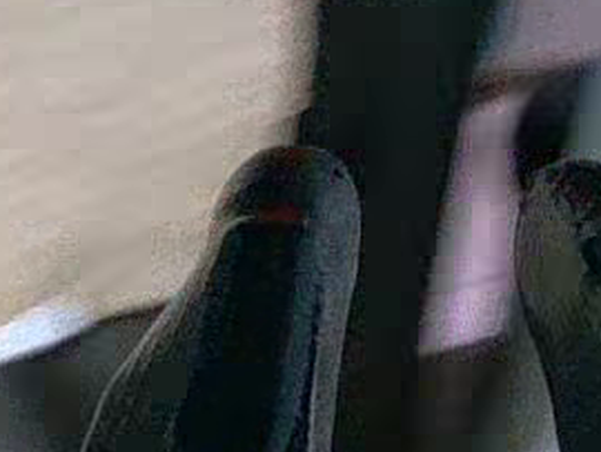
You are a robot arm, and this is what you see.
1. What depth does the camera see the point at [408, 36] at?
around 18.7 inches
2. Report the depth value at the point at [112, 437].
around 2.6 inches
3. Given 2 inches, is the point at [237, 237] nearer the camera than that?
nope
